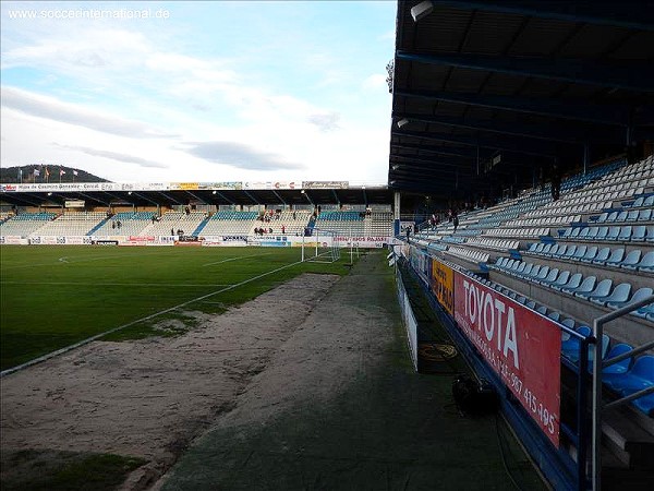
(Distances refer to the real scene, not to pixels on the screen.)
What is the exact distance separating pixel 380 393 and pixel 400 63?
1112 centimetres

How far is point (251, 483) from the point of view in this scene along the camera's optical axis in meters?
3.60

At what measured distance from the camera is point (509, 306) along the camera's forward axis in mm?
4266

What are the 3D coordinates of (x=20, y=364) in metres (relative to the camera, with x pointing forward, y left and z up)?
(6.91, 5.01, -1.95)

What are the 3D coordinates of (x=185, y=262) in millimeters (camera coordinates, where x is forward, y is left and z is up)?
(29078, 9698, -1161)

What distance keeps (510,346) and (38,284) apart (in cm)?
1875

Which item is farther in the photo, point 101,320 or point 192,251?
point 192,251

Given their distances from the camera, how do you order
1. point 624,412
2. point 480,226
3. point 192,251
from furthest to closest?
point 192,251, point 480,226, point 624,412

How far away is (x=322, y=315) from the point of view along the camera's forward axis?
1142 cm

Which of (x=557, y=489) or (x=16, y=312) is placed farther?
(x=16, y=312)

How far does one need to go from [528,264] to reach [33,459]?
29.9 ft

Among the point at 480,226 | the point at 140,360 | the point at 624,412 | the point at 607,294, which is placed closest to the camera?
the point at 624,412

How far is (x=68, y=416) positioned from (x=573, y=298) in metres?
6.79

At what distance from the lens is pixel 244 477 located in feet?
12.2

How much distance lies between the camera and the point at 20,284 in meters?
17.3

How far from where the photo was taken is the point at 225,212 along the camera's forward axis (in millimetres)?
63500

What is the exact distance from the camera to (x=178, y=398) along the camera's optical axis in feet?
18.3

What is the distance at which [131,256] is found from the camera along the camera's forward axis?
34094 mm

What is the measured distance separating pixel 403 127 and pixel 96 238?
5400cm

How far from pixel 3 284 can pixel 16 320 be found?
8737 mm

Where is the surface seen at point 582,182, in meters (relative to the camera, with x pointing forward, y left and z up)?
(18.34, -11.08, 2.72)

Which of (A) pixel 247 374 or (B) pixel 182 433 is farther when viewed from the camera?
(A) pixel 247 374

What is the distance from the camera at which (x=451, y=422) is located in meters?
4.81
